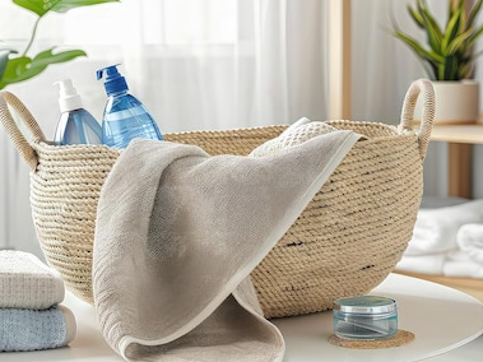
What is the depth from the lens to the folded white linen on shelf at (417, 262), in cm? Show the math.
Edge pixels: (396, 266), (444, 263)
Physical span across the view ~ 10.9 cm
Apparent span = sqrt((444 - 396)**2 + (266 - 263)**2) = 48 px
Focal length ~ 1140 px
Depth = focal length * physical span / apparent span = 1140 * 10.9 / 48 = 258.9 cm
